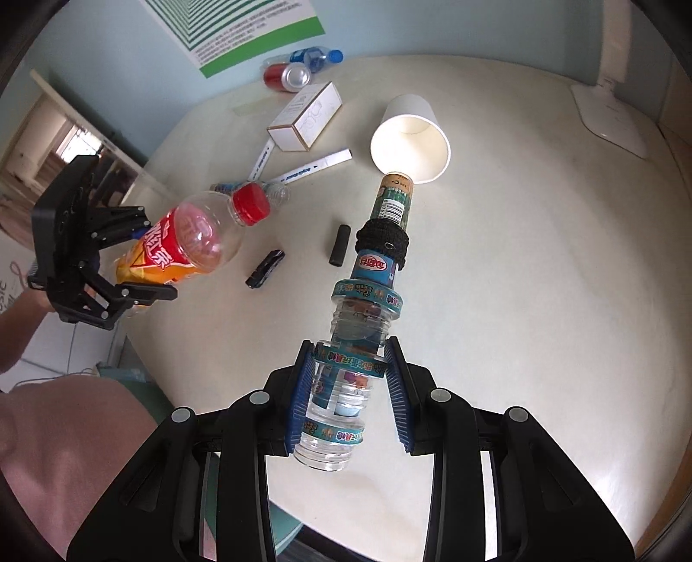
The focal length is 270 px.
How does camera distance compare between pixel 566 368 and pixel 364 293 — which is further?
pixel 566 368

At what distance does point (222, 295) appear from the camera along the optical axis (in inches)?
10.38

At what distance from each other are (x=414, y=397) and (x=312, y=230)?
0.660 feet

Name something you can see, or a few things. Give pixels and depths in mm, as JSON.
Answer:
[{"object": "tall ribbed cartoon bottle", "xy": [368, 298], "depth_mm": 101}, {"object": "desk", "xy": [541, 281], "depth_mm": 161}, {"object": "tipped paper cup", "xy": [411, 138], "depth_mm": 238}]

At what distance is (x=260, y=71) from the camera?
1.714 feet

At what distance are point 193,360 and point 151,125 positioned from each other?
1382 millimetres

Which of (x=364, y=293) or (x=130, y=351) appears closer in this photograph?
(x=364, y=293)

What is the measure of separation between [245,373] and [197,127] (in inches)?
27.72

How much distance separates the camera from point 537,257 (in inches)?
6.59

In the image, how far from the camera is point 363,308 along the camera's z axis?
10.1cm

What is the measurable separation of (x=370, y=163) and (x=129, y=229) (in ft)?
0.832

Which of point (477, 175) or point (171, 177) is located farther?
point (171, 177)

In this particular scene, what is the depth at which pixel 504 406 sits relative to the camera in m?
0.141

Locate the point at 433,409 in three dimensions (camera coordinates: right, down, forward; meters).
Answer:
(0.026, 0.038, 0.071)

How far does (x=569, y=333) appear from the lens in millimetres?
139

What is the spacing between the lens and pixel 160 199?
459mm

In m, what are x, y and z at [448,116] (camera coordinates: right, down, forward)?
(0.118, -0.195, 0.252)

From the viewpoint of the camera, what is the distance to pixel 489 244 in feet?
0.609
